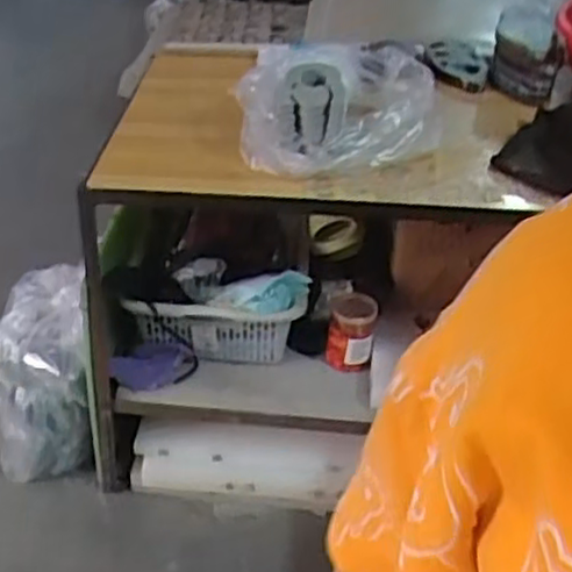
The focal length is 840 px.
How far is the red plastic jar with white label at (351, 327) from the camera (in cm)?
166.1
